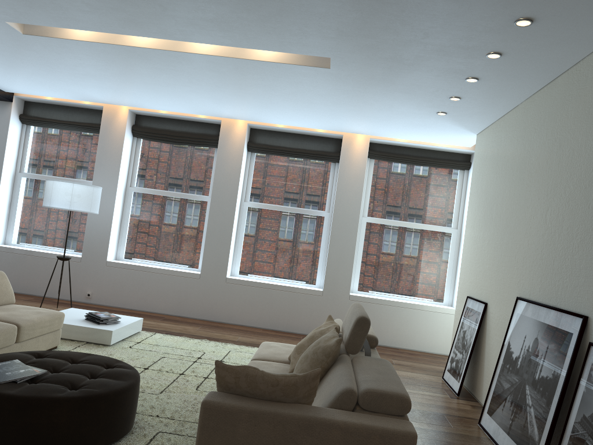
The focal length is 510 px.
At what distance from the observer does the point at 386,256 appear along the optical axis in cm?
785

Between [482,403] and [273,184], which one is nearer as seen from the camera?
[482,403]

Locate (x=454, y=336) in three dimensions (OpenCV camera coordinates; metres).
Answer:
(1.84, 1.33, 5.95)

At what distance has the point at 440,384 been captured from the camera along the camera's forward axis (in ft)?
18.6

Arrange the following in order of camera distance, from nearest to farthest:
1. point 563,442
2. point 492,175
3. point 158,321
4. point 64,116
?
point 563,442
point 492,175
point 158,321
point 64,116

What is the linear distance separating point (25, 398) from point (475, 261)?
4.73 meters

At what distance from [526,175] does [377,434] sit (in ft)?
10.6

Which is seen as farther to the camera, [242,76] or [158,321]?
[158,321]

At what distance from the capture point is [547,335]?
3.71m

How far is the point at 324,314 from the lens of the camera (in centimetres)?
753

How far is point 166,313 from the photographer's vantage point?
7.67 meters

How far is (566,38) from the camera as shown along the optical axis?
3.55m

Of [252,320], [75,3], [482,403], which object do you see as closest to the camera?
[75,3]

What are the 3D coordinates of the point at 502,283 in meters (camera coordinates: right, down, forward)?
(1.97, 0.59, 4.93)

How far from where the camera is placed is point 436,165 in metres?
7.78

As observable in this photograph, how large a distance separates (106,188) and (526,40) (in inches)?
243

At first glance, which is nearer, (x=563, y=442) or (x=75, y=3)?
(x=563, y=442)

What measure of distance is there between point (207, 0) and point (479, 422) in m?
4.06

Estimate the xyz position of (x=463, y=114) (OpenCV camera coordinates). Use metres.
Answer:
(1.86, -1.20, 5.71)

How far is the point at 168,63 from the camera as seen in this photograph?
5287mm

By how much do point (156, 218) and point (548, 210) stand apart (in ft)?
19.0

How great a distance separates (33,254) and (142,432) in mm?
5504

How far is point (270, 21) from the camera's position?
3909 mm
